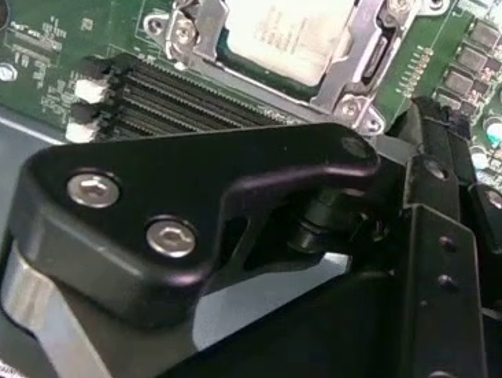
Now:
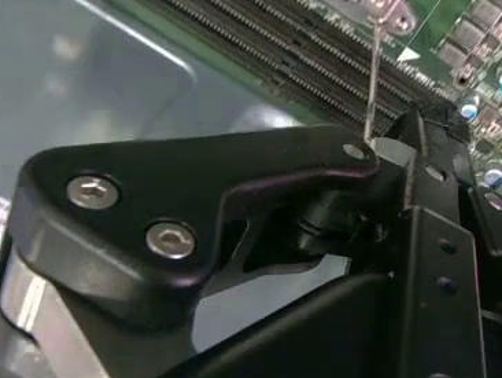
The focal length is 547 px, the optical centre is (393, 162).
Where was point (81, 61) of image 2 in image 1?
hidden
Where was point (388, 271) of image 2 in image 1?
on the gripper
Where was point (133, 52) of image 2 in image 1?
hidden
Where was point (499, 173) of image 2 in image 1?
hidden
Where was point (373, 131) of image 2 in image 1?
hidden
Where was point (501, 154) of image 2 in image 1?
hidden
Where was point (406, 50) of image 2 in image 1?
hidden
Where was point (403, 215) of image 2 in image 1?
on the gripper
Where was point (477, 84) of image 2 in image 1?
hidden
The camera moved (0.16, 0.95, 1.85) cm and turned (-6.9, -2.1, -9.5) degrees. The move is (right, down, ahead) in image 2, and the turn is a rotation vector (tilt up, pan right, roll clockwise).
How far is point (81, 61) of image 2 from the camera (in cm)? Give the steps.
Same point in image 1: hidden, so can't triangulate
Depth by eye ≈ 19.4 cm
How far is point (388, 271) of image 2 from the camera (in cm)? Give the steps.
Same point in image 1: it moves with the camera, so can't triangulate
Depth by eye ≈ 9.0 cm
